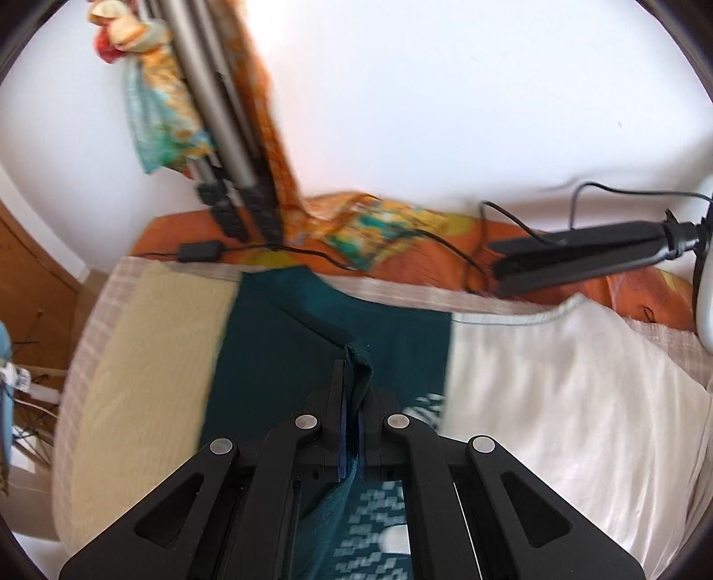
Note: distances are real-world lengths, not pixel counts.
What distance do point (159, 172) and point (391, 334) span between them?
0.33 meters

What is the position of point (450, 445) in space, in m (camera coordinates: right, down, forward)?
(0.028, 0.043, 0.067)

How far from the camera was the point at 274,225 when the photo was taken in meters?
0.21

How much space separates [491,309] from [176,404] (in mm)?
250

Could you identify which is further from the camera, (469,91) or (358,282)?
(358,282)

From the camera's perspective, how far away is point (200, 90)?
0.355 feet

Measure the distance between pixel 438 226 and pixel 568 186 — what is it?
0.390 ft

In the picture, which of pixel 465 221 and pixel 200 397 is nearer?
pixel 200 397

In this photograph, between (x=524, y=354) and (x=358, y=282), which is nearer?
(x=524, y=354)

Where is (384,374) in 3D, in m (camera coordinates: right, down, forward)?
(0.019, 0.047, 0.159)

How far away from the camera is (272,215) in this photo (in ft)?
0.65

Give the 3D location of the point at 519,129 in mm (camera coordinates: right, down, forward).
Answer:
(111, -110, 133)

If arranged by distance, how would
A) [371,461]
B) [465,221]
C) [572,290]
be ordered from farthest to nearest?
1. [465,221]
2. [572,290]
3. [371,461]

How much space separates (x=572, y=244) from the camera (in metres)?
0.14

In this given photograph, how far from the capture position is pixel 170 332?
20.7 centimetres

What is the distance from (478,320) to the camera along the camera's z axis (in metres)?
0.17

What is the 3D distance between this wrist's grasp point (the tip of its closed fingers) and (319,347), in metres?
0.05

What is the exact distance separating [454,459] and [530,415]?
110 mm

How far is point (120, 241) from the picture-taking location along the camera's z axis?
0.46 m

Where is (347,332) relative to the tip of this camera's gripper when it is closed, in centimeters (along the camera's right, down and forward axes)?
(-0.5, -1.3, 4.3)

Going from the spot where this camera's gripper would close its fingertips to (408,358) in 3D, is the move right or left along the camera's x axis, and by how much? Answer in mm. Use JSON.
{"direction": "right", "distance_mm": 33}

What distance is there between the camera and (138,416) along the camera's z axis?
17.4cm

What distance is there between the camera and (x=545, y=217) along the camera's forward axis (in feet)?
0.60

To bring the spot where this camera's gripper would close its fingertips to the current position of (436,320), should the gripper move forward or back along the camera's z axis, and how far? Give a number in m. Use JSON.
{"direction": "forward", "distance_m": 0.042}

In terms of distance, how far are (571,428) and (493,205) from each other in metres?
0.17

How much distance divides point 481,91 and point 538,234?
108 millimetres

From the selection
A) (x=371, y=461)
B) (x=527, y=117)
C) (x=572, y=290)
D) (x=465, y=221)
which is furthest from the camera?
(x=465, y=221)
